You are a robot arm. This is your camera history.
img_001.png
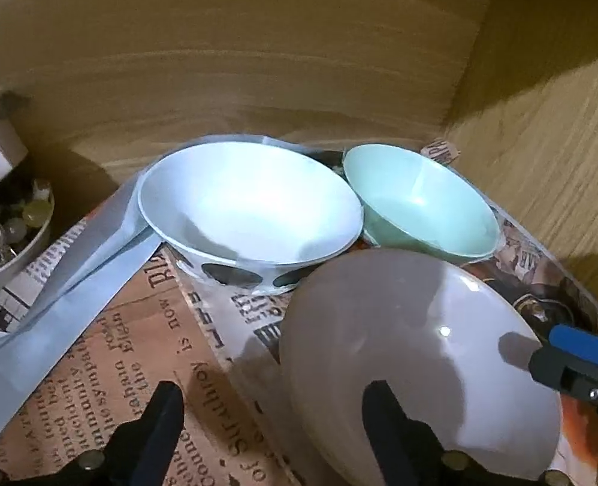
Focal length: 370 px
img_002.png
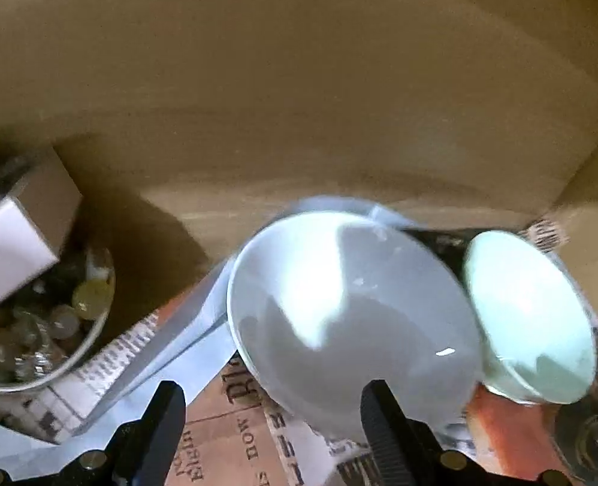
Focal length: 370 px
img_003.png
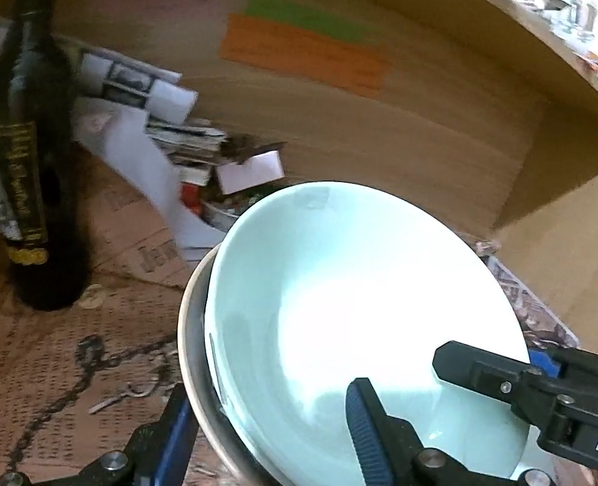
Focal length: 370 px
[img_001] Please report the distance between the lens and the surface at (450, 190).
33.7cm
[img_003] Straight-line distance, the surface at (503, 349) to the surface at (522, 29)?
27.6cm
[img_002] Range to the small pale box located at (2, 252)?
11.0cm
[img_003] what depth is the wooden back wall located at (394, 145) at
51.3cm
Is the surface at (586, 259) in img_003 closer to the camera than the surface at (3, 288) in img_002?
No
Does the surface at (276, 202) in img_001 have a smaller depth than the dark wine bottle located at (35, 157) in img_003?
No
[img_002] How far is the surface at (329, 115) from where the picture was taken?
20.5cm
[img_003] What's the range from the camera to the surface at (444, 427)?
14.5cm
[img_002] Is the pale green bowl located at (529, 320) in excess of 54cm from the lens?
No
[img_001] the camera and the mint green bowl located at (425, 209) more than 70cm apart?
No
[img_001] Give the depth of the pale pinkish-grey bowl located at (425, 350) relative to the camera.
21.4cm
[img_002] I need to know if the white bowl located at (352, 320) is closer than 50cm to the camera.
Yes
